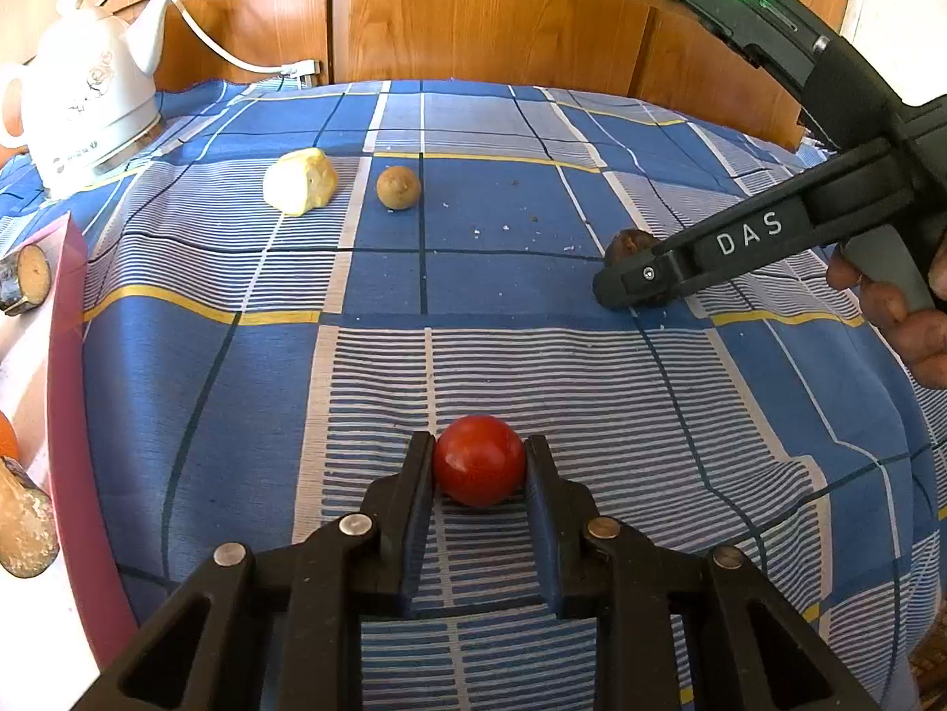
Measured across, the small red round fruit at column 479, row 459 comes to 1.0 inches.
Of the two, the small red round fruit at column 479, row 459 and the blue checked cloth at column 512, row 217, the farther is the blue checked cloth.
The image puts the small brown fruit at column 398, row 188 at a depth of 8.1 inches.
